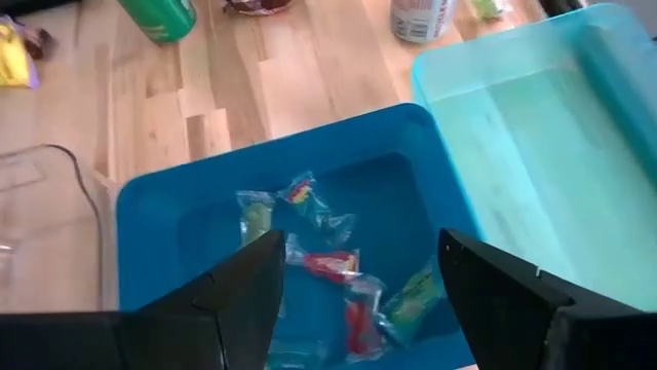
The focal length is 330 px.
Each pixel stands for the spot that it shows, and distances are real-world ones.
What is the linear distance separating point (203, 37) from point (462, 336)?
0.41 m

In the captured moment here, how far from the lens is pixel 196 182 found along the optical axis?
285 millimetres

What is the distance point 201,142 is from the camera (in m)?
0.35

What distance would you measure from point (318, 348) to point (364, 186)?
0.470ft

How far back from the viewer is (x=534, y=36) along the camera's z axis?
0.29m

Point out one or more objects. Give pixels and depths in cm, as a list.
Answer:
- blue bin (155, 207): 29.0 cm

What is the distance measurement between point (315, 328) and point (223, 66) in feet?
0.97

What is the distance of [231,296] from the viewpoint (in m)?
0.06

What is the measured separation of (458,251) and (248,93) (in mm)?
321

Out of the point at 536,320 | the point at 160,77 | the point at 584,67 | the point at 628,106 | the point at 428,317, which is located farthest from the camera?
the point at 160,77

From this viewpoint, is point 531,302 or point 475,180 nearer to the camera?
point 531,302

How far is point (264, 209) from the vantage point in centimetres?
29.4

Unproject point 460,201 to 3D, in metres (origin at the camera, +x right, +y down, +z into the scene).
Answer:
(0.089, 0.012, 0.237)

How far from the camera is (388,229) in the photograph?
0.30 m

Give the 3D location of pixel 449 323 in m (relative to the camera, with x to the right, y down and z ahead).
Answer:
(0.092, 0.111, 0.266)

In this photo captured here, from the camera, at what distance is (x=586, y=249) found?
10.91 inches

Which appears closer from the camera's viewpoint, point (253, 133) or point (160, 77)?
point (253, 133)

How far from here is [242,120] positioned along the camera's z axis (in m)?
0.35
